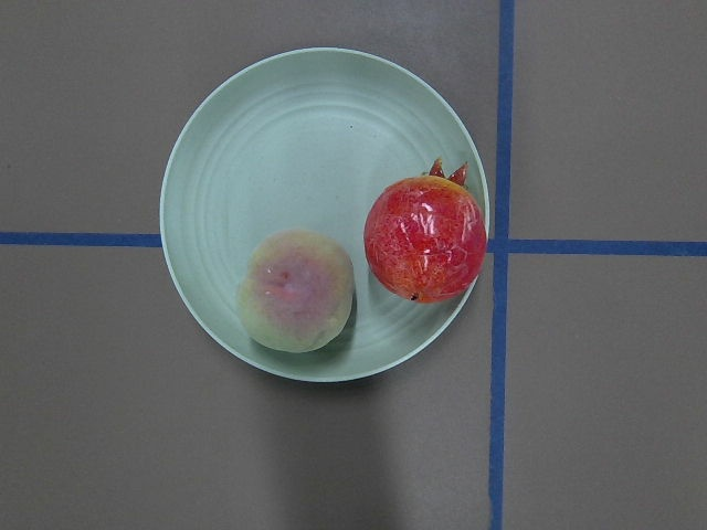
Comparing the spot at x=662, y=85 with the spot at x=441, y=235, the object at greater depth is the spot at x=662, y=85.
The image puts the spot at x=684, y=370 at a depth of 36 cm.
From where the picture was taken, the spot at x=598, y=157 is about 36 cm away.
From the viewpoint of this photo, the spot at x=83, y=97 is 40 cm away.
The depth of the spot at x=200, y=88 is 39 cm.
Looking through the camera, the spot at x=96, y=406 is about 40 cm away.
